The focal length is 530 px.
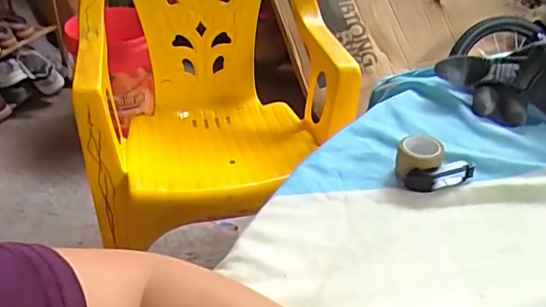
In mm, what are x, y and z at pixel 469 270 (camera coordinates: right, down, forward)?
(127, 76, 341)

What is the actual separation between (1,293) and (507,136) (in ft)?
1.36

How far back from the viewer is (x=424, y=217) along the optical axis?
14.99 inches

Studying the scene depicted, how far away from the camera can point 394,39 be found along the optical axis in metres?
2.01

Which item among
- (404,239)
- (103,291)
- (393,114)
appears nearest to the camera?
(103,291)

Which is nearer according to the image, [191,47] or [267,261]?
[267,261]

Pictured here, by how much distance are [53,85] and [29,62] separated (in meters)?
0.13

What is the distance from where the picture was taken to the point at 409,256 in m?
0.35

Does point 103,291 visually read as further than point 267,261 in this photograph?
No

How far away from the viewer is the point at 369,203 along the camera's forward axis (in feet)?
1.31

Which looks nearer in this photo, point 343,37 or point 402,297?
point 402,297

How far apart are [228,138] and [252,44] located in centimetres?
28.9

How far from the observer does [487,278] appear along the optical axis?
33.7cm

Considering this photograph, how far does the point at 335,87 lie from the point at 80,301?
0.98 meters

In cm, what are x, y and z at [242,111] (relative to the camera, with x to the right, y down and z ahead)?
(-8.1, -11.1, 138.2)

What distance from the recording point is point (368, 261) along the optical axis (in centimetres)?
34.7

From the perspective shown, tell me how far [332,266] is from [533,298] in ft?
0.40

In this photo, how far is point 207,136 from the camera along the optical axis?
131.6cm

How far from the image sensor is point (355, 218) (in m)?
0.38

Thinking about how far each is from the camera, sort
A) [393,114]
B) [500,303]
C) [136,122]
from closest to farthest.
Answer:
[500,303]
[393,114]
[136,122]

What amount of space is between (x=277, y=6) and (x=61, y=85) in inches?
38.24

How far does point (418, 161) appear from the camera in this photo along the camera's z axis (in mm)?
409

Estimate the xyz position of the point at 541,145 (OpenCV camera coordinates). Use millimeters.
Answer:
(235, -7, 461)
